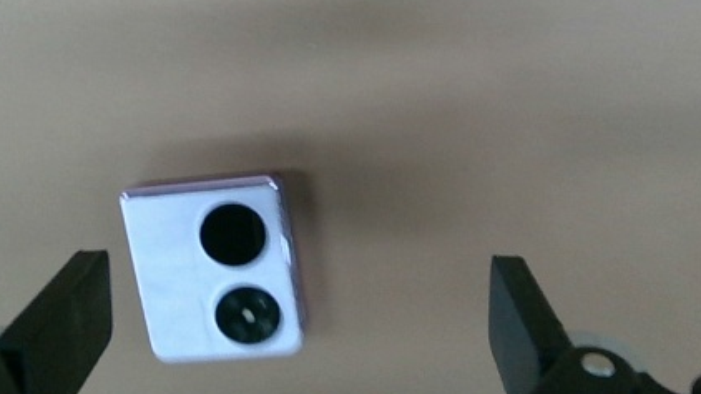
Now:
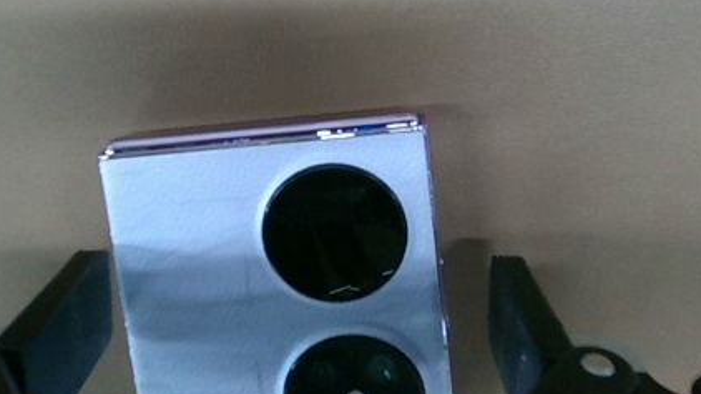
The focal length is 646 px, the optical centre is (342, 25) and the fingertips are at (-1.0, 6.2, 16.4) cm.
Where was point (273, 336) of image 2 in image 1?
[207, 285]
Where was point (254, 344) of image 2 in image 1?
[198, 289]
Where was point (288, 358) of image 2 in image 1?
[214, 296]
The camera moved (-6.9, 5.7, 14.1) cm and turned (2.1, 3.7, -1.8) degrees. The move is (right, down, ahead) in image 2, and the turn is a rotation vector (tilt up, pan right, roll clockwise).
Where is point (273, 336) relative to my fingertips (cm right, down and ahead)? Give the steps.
In image 1: (207, 285)
Lens distortion: small
Corrected for the turn = (207, 285) rotated by (-2.1, -3.7, 1.8) degrees = (151, 312)
Parallax in x = 151 - 273 = -122 px
Pixels from centre = 151 - 342 = -191 px
Depth = (focal length * move right - pixels from centre * move ahead) / parallax = (646 * (-6.9) - (-191) * 14.1) / (-122) = (-4457.4 - (-2693.1)) / (-122) = -1764.3 / (-122) = 14.5 cm
Right of the camera = (x - centre x) * depth / focal length = (273 - 342) * 14.5 / 646 = -1.5 cm
Down from the camera = (y - centre y) * depth / focal length = (336 - 25) * 14.5 / 646 = 7.0 cm
Offset = (right, down, depth) - fingertips = (-1.5, 7.0, 14.5) - (-1.0, 6.2, 16.4) = (-0.5, 0.8, -1.9) cm
Between the fingers? yes
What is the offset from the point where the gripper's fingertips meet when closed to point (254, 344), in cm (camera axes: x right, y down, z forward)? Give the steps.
In image 1: (198, 289)
Lens distortion: small
Corrected for the turn = (198, 289) rotated by (-2.1, -3.7, 1.8) degrees = (142, 316)
Parallax in x = 142 - 254 = -112 px
Pixels from centre = 142 - 342 = -200 px
Depth = (focal length * move right - pixels from centre * move ahead) / parallax = (646 * (-6.9) - (-200) * 14.1) / (-112) = (-4457.4 - (-2820)) / (-112) = -1637.4 / (-112) = 14.6 cm
Right of the camera = (x - centre x) * depth / focal length = (254 - 342) * 14.6 / 646 = -2.0 cm
Down from the camera = (y - centre y) * depth / focal length = (344 - 25) * 14.6 / 646 = 7.2 cm
Offset = (right, down, depth) - fingertips = (-2.0, 7.2, 14.6) - (-1.0, 6.2, 16.4) = (-1.0, 1.0, -1.8) cm
Between the fingers? yes
